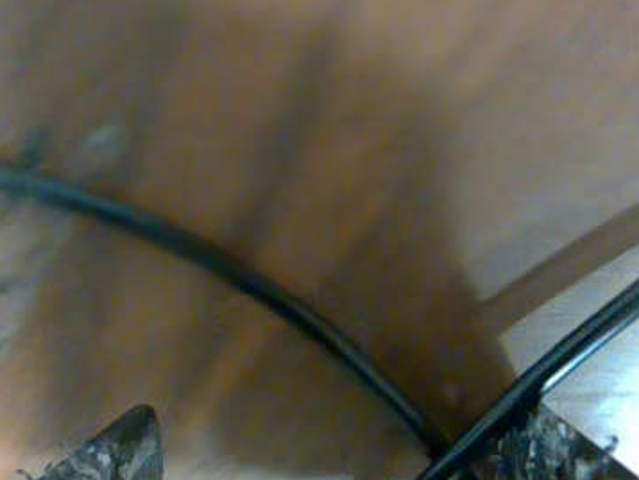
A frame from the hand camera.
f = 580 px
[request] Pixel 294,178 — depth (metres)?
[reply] 0.098 metres
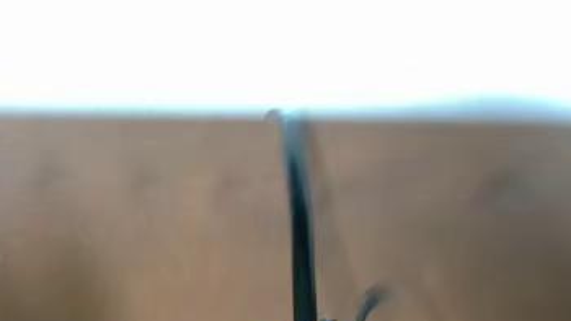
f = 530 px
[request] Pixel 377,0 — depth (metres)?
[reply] 0.421 metres
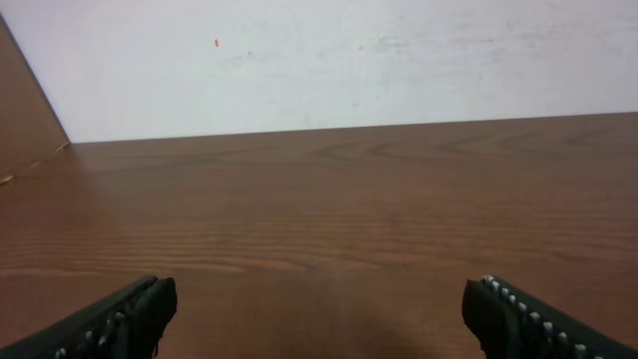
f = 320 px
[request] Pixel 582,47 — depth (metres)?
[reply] 0.517 metres
